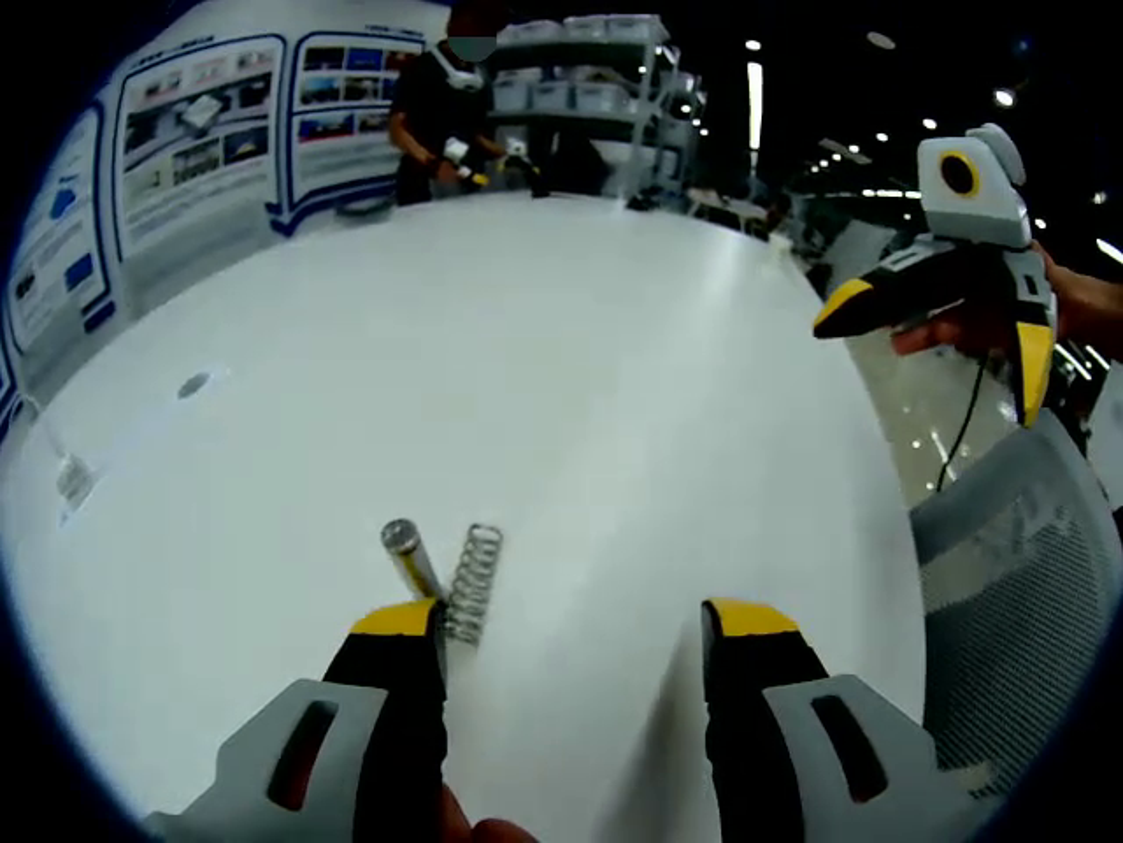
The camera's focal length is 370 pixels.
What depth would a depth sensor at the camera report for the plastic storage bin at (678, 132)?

approx. 221.7 cm

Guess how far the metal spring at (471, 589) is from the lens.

approx. 14.1 cm

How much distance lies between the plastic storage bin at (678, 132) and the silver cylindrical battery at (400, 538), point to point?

approx. 338.2 cm

